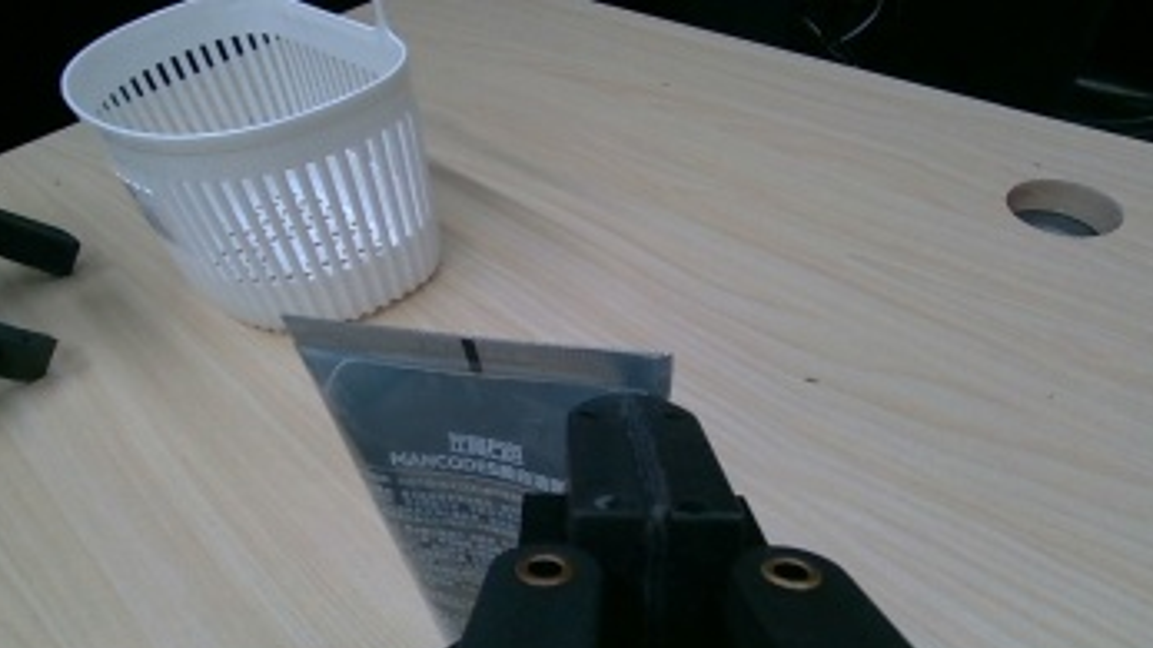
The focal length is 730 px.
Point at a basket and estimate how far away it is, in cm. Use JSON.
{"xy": [244, 94], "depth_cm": 38.3}
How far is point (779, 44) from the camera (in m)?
1.319
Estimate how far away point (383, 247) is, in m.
0.314
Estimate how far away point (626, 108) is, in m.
0.455
